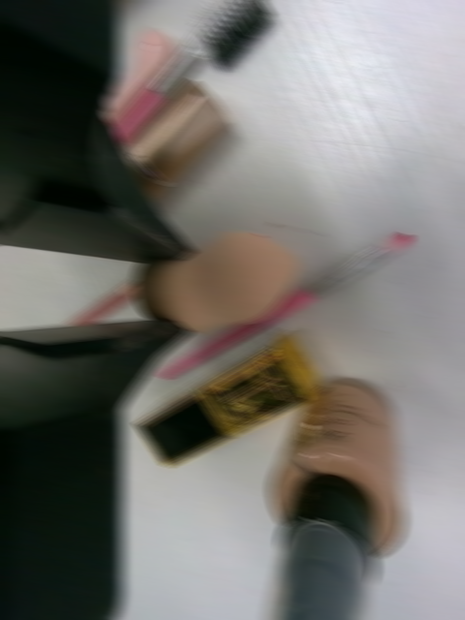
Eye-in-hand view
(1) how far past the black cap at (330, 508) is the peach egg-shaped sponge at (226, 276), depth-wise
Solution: ~3.8 centimetres.
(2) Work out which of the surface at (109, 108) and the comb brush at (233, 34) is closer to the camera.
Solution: The comb brush at (233, 34).
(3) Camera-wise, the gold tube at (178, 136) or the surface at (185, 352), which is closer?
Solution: The gold tube at (178, 136).
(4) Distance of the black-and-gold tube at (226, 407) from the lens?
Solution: ~14.5 centimetres.
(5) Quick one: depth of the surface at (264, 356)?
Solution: ~13.6 centimetres.
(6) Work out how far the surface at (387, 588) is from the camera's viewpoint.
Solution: ~16.1 centimetres.
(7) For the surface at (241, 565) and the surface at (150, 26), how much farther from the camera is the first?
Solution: ~4.3 centimetres.
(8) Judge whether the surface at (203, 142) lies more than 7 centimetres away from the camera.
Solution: Yes.
